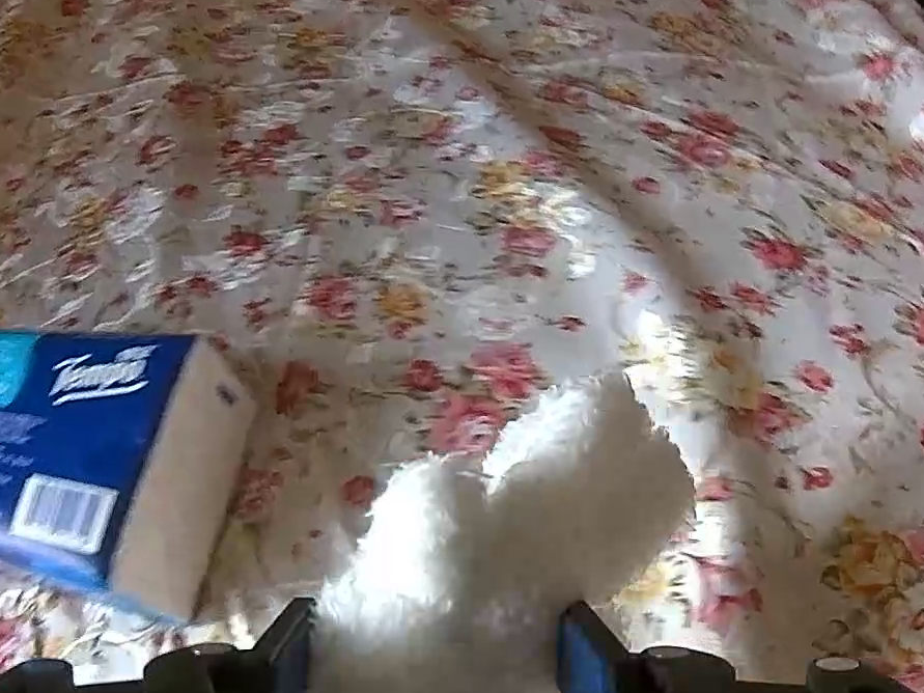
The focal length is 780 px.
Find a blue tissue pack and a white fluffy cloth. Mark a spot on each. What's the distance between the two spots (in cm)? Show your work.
Blue tissue pack: at (80, 463), depth ≈ 23.7 cm
White fluffy cloth: at (431, 688), depth ≈ 12.1 cm
Gap in the image plane ≈ 12.2 cm
Depth gap = 23.7 - 12.1 = 11.6 cm
Total distance = √(gap in the image plane² + depth gap²) = √(12.2² + 11.6²) = 16.8 cm
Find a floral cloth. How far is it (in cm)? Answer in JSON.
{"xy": [449, 84], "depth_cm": 41.6}
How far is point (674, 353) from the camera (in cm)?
26.9
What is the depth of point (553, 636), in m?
0.125
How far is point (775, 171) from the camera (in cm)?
33.5
